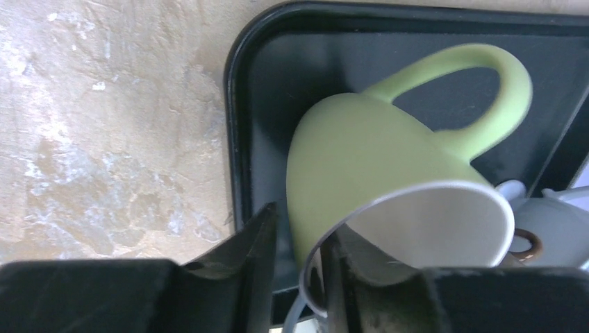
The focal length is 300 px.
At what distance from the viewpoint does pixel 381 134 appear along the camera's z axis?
0.114 m

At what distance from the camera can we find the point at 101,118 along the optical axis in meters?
0.147

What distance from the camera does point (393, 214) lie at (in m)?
0.170

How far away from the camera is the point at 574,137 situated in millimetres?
289

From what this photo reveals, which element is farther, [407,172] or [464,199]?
[464,199]

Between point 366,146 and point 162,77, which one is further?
point 162,77

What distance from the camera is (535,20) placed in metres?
0.179

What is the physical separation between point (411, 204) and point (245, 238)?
10.4 centimetres

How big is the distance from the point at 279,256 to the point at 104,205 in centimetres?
12.8

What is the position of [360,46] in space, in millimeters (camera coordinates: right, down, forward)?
(35, -71, 173)

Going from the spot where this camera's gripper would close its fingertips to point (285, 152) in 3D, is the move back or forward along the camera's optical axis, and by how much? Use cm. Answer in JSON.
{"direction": "forward", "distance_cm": 4.5}

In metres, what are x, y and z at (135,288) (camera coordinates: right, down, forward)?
(-0.018, 0.013, 0.032)

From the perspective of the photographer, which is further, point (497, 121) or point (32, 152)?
point (32, 152)

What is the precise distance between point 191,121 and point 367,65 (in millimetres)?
107

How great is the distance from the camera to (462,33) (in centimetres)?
19.2

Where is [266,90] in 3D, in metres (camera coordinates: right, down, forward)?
(-0.019, -0.044, 0.167)

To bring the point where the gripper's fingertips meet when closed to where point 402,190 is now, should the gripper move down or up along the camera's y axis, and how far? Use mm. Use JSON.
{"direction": "up", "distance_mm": 20}

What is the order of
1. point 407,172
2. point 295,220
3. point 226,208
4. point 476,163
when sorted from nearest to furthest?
point 407,172 → point 295,220 → point 226,208 → point 476,163

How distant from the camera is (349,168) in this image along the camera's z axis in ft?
0.352

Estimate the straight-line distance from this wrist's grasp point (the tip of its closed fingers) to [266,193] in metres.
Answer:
0.060

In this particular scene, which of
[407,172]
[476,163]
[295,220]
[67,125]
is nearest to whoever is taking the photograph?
[407,172]

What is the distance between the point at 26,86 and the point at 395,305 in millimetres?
169

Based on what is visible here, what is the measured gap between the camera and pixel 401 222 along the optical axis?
167mm

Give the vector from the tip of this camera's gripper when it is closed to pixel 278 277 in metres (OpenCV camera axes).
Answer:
(-0.016, 0.064, 0.106)

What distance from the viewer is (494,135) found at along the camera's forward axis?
102 millimetres

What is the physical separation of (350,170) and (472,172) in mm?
41
